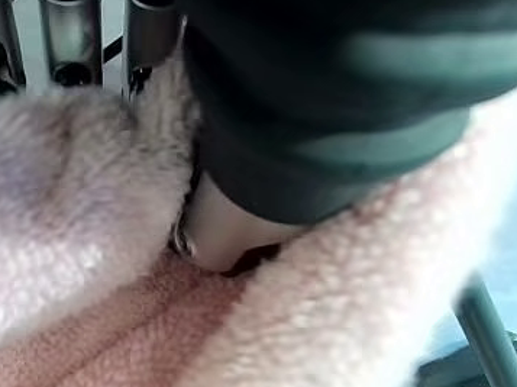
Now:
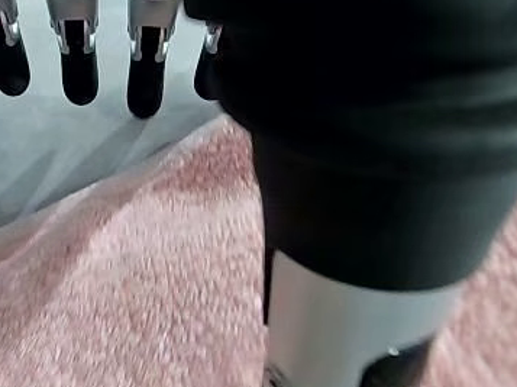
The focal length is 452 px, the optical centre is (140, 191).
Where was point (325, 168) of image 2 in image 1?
on the gripper
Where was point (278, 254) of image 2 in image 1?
on the gripper
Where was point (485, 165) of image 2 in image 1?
on the gripper
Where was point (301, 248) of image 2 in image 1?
on the gripper
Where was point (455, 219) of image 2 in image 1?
on the gripper
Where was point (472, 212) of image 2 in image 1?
on the gripper
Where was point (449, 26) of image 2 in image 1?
on the gripper
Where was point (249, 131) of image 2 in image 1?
on the gripper
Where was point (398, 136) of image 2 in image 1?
on the gripper
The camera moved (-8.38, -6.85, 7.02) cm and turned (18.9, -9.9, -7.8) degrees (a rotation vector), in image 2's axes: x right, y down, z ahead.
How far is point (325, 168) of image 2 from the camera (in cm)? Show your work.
Match in image 1: it moves with the camera, so can't triangulate
Estimated depth ≈ 5.3 cm
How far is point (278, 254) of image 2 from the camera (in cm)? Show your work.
Match in image 1: it moves with the camera, so can't triangulate
Estimated depth ≈ 6.6 cm
